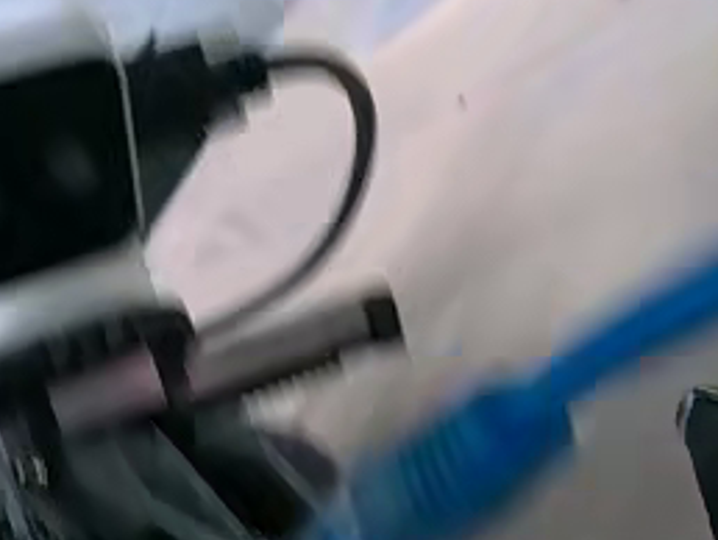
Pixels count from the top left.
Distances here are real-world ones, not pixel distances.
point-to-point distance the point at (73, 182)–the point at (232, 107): 0.036 m.
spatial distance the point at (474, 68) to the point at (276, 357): 0.242 m.
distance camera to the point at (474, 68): 0.400 m.
